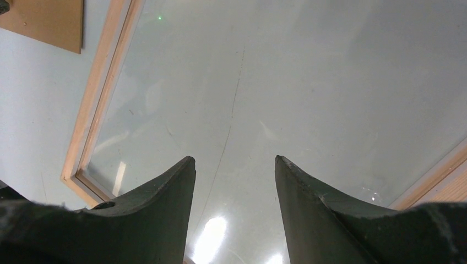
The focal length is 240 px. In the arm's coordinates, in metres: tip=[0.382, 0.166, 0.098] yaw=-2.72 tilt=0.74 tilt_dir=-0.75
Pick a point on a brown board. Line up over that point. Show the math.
Brown board: pixel (45, 20)
Spot straight below the gripper: (264, 134)
Offset right in the picture ≈ -0.264 m
Offset up in the picture ≈ 0.122 m
Picture right, in the arm's axes = (cos(yaw), sin(yaw)) = (cos(-2.72), sin(-2.72)) = (-0.912, -0.409)
Picture up, in the arm's axes = (-sin(yaw), cos(yaw)) = (0.409, -0.912)
Move = offset right × picture right + offset up × picture up = -0.264 × (-0.912, -0.409) + 0.122 × (0.409, -0.912) = (0.291, -0.003) m
Goal = tip + move = (0.382, 0.166) + (0.291, -0.003) = (0.673, 0.163) m
Distance to move = √(0.291² + (-0.003)²) = 0.291 m
Lined up before moving (within 0.02 m)? 0.291 ≥ 0.02, so no
